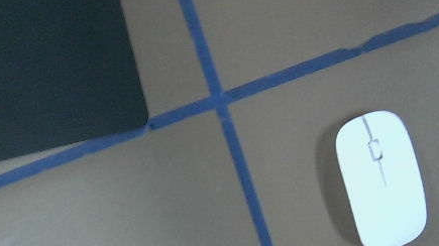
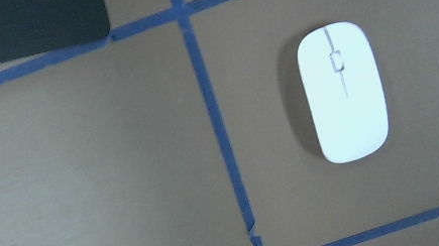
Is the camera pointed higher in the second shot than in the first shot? No.
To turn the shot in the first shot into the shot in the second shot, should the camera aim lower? Yes.
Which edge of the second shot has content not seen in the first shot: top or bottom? Bottom.
